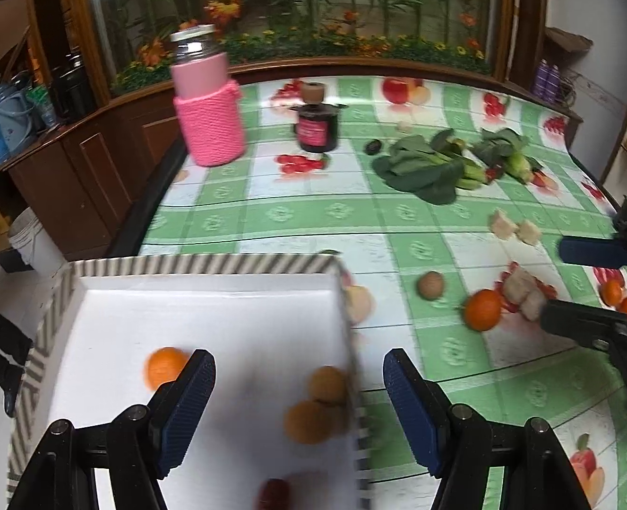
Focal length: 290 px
Quick one: depth of the dark jar near column 317, row 127 (cm)? A rough figure will do. Use a full sentence.
=> Measured from the camera, the dark jar near column 317, row 127 is 34 cm away.
Which object has the greater depth, the pink knit-covered jar near column 209, row 108 or the dark red fruit near column 273, row 501? Use a full sentence.
=> Of the two, the pink knit-covered jar near column 209, row 108 and the dark red fruit near column 273, row 501, the farther is the pink knit-covered jar.
please estimate depth for the spot at pixel column 239, row 386
In cm, please. A rough figure will do. Use a full sentence.
=> The camera's distance to the spot at pixel column 239, row 386 comes out to 17 cm.
Which of these is closer to the viewer: the spot at pixel column 240, row 280 or the spot at pixel column 64, row 189? Use a full sentence.
=> Between the spot at pixel column 240, row 280 and the spot at pixel column 64, row 189, the one more in the foreground is the spot at pixel column 240, row 280.
Is the spot at pixel column 299, row 234 in excess of 20 cm from the lens? True or false?
=> True
In three-dimensional space, how far apart are the dark jar near column 317, row 127 and the pink knit-covered jar near column 209, row 108 (cm)? A rough figure will do. Use a full sentence.
=> The 3D distance between the dark jar near column 317, row 127 and the pink knit-covered jar near column 209, row 108 comes to 14 cm.
